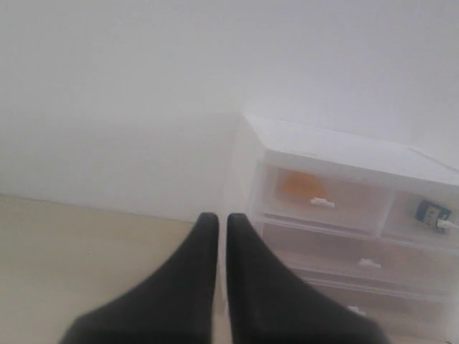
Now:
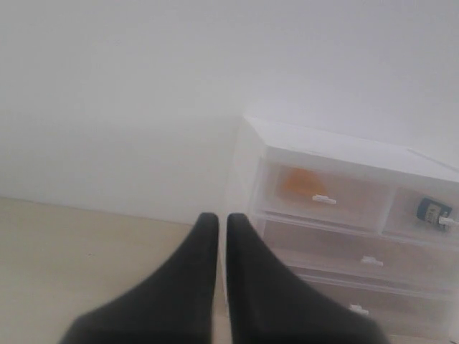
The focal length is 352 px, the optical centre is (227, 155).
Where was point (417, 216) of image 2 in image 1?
[416, 218]
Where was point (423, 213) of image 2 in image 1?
[422, 215]
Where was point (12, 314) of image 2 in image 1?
[10, 317]
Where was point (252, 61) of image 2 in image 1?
[252, 59]
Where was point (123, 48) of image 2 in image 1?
[121, 45]
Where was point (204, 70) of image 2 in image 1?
[203, 68]
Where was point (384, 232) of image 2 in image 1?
[382, 235]
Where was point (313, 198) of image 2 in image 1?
[312, 201]
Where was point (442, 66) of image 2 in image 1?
[444, 65]
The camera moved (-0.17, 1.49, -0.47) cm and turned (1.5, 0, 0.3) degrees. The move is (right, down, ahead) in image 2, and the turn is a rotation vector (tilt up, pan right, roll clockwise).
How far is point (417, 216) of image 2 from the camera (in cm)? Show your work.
Same point in image 1: (416, 218)
Lens distortion: small
Without the rotation = (416, 218) rotated by (-1.5, 0, -0.3) degrees = (417, 227)
Shift in y = 227 - 216 = 11 px
Pixels from centre = 227 - 155 = 72 px
Depth = (focal length * move down - pixels from centre * move ahead) / shift = (352 * 1.49 - 72 * (-0.47)) / 11 = (524.48 - (-33.84)) / 11 = 558.32 / 11 = 50.8 cm
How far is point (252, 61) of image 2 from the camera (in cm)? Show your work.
Same point in image 1: (252, 59)
Lens distortion: small
Without the rotation = (252, 59) rotated by (-1.5, 0, -0.3) degrees = (251, 69)
Shift in y = 69 - 61 = 8 px, too small to triangulate
Depth ≈ 64.3 cm
